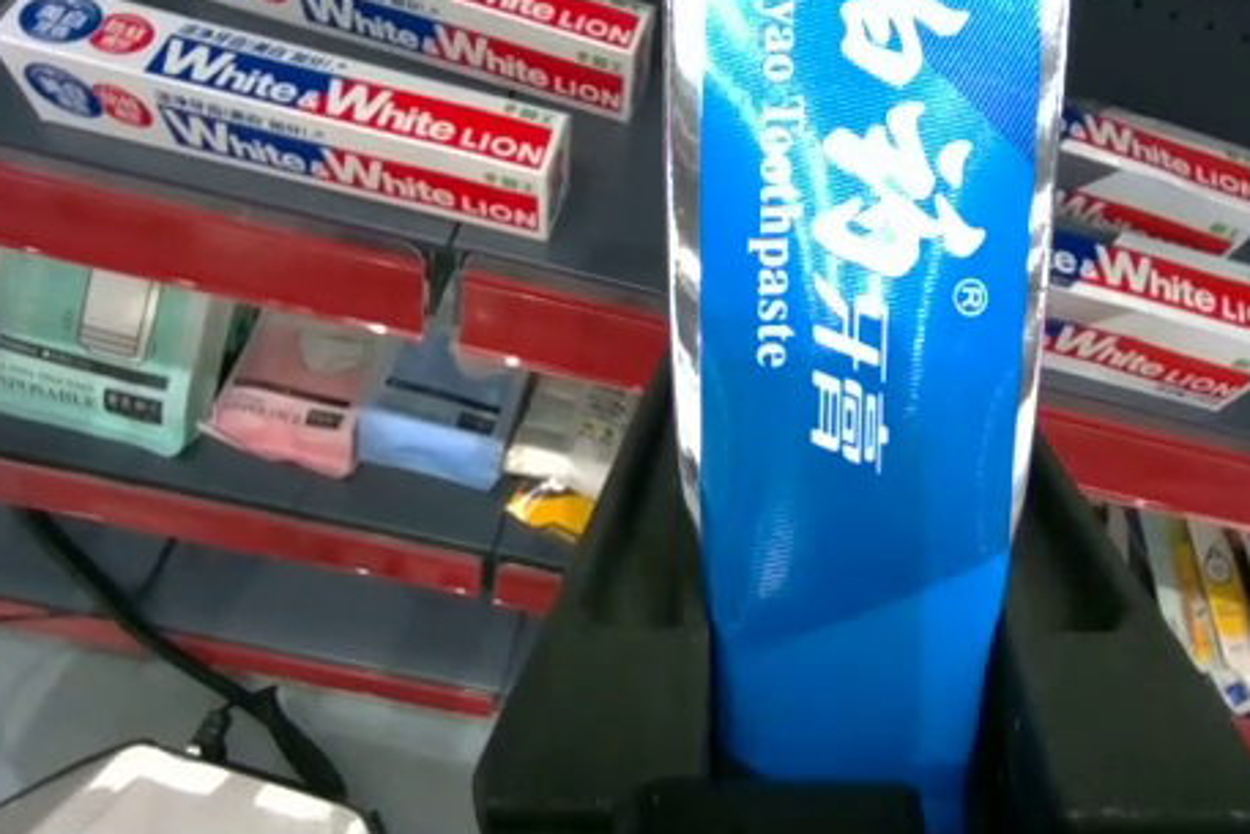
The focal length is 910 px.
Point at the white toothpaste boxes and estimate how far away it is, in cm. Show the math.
Position in the image: (356, 88)
Endpoints: (258, 170), (291, 43)
Apparent span = sqrt((291 - 258)**2 + (170 - 43)**2) = 131 px
True span ~ 5.4 cm
Distance from the camera = focal length * true span / apparent span = 910 * 5.4 / 131 = 37.5 cm
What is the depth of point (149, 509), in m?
0.741
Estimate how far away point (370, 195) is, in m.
0.385
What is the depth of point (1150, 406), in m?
0.409
